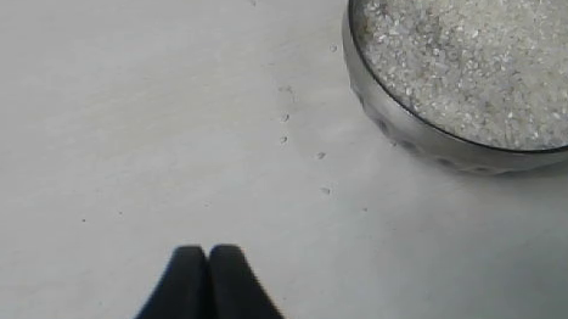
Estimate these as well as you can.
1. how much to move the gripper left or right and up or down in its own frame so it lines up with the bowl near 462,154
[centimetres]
Right 11.8 cm / down 3.3 cm
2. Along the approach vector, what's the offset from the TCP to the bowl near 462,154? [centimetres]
15.2 cm
